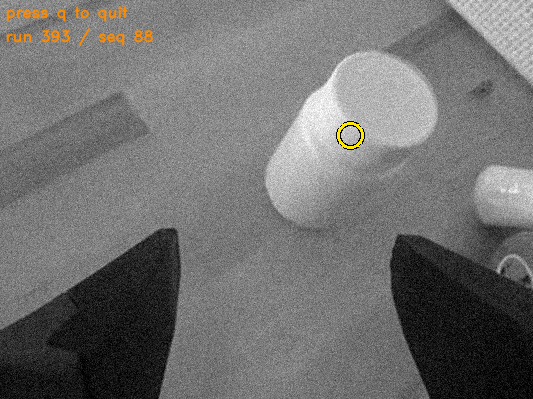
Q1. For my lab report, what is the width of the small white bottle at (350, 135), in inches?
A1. 1.5 in

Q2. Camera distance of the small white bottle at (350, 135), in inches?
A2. 5.8 in

